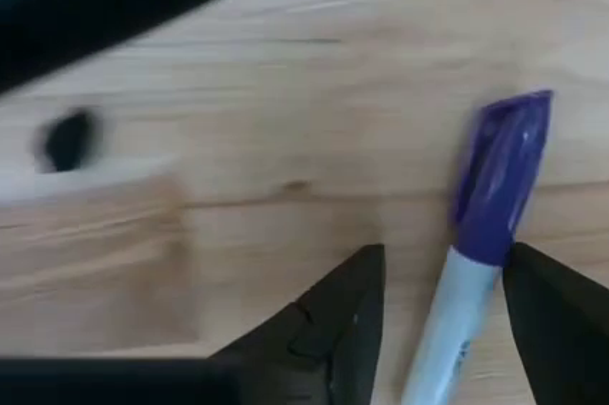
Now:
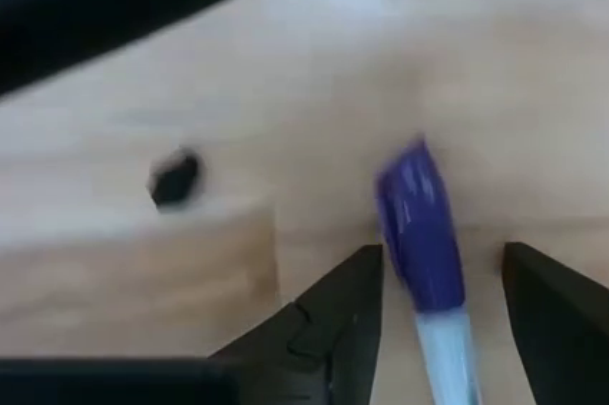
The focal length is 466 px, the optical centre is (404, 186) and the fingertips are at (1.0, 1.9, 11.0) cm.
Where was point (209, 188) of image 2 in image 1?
[104, 149]
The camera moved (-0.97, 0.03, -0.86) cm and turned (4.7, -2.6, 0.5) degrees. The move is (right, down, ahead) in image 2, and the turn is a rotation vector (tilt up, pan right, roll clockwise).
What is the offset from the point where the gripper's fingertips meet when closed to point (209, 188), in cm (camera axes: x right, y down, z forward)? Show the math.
In image 1: (104, 149)
Lens distortion: small
Corrected for the turn = (104, 149) rotated by (-4.7, 2.6, -0.5) degrees = (134, 190)
Parallax in x = 134 - 209 = -75 px
Pixels from centre = 134 - 404 = -270 px
Depth = (focal length * move right - pixels from centre * move ahead) / parallax = (466 * (-0.97) - (-270) * (-0.86)) / (-75) = (-452.02 - 232.2) / (-75) = -684.22 / (-75) = 9.1 cm
Right of the camera = (x - centre x) * depth / focal length = (209 - 404) * 9.1 / 466 = -3.8 cm
Down from the camera = (y - centre y) * depth / focal length = (188 - 186) * 9.1 / 466 = 0.0 cm
From the fingertips = (right, down, depth) - fingertips = (-3.8, 0.0, 9.1) - (1.0, 1.9, 11.0) = (-4.8, -1.9, -1.9) cm
Between the fingers? no
